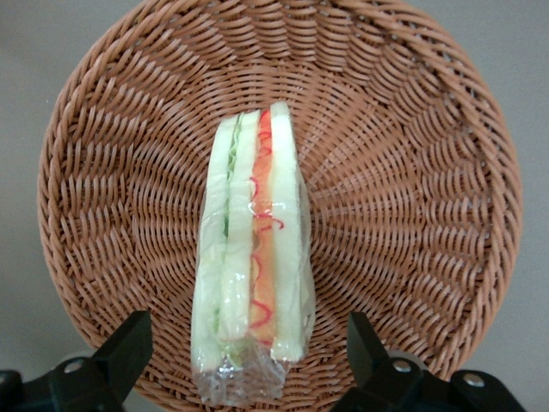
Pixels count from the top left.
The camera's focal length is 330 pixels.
pixel (341, 34) distance to camera ... 0.194 metres.
pixel (409, 161) distance from viewpoint ... 0.226 metres.
pixel (45, 372) vs pixel (39, 18) farther ... Pixel (45, 372).
Distance (pixel (45, 372), pixel (409, 161)) ... 0.359 metres.
farther from camera (pixel (204, 334) vs pixel (411, 56)) ... Pixel (411, 56).
pixel (481, 344) depth estimate ... 0.254 metres.
